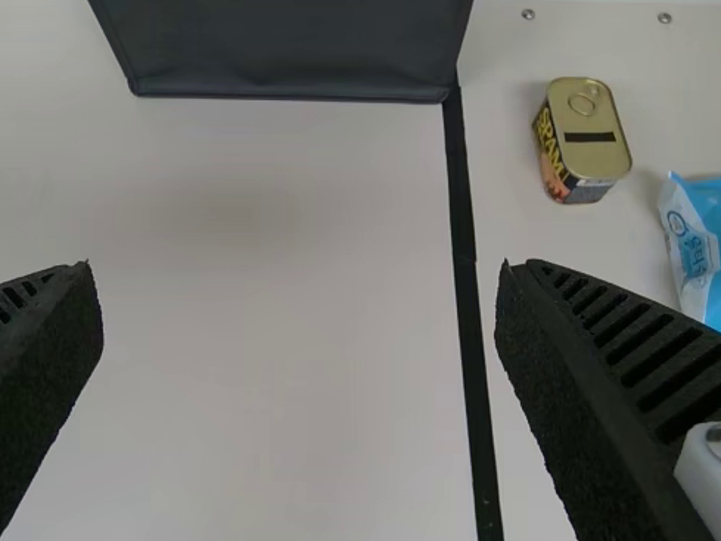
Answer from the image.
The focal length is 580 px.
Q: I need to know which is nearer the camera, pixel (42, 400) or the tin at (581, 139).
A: Pixel (42, 400)
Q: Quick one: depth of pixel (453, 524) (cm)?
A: 40.4 centimetres
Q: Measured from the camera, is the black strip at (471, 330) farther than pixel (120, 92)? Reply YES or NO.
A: NO
